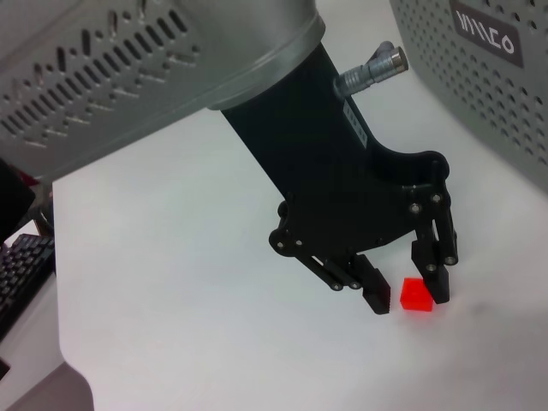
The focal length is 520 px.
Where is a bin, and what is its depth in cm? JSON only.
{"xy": [479, 68], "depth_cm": 27.8}
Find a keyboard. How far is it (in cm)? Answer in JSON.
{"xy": [21, 266], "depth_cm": 80.0}
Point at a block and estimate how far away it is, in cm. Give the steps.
Pixel: (416, 296)
Edges: (415, 311), (418, 278)
Span in the image = √((418 - 415)² + (311 - 278)²) = 33 px
Physical span ≈ 1.8 cm
Distance = focal length · physical span / span in the image = 520 · 1.8 / 33 = 28.4 cm
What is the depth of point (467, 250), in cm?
29.9
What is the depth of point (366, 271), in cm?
25.1
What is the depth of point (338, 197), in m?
0.199
